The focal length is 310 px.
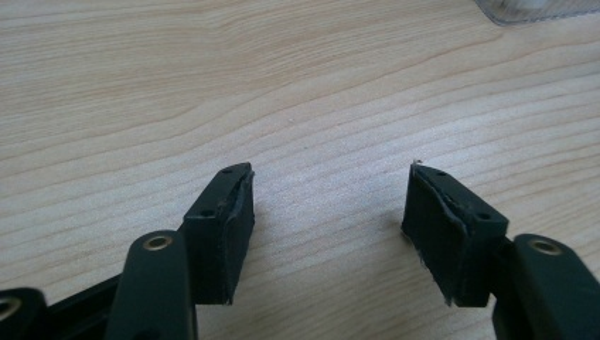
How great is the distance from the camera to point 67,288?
0.322ft

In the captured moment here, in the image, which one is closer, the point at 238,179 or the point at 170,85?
the point at 238,179

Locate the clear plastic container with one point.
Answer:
(538, 10)

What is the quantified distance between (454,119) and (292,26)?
92mm

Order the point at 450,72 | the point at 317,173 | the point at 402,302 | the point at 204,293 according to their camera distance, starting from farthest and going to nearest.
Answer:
the point at 450,72 > the point at 317,173 > the point at 402,302 > the point at 204,293

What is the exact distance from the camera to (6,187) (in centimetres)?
11.3

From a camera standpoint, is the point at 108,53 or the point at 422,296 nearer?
the point at 422,296

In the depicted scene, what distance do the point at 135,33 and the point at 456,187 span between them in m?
0.161

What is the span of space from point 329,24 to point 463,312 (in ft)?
0.462

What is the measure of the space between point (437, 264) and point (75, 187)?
0.412ft

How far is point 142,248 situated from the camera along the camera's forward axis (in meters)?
0.064

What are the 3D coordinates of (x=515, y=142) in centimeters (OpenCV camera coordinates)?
(9.0, -1.2, 12.7)

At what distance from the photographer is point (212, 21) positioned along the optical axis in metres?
0.158

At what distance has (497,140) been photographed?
0.127m

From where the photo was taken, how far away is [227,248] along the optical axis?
7.1 cm

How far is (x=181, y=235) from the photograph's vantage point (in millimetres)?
67

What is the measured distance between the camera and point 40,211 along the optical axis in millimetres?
110

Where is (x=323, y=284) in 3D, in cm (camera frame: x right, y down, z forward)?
(0.8, 3.7, 10.0)
